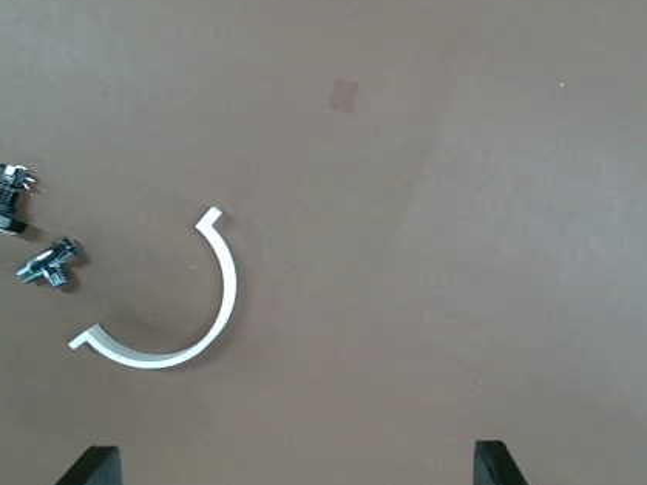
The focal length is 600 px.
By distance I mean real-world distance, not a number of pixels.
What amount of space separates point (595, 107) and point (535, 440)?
335 millimetres

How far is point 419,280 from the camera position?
58.8cm

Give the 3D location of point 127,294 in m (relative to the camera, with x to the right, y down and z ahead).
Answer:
(-0.193, 0.051, 0.595)

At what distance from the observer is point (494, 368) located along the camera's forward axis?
1.941 feet

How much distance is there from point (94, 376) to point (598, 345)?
1.645ft

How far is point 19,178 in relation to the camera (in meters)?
0.585

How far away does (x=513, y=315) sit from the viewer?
23.15 inches

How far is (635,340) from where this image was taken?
0.586 meters

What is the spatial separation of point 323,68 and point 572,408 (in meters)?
0.416

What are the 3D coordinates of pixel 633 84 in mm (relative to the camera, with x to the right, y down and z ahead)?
(303, -154, 570)

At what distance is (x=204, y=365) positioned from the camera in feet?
1.963

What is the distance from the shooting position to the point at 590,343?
1.928 ft

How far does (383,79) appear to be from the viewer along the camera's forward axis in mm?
576

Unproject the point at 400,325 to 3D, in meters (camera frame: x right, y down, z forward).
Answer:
(0.076, 0.081, 0.591)

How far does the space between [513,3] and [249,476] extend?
533mm

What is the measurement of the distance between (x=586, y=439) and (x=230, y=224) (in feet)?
1.357

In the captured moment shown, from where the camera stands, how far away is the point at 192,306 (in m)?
0.595

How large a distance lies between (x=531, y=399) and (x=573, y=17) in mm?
377
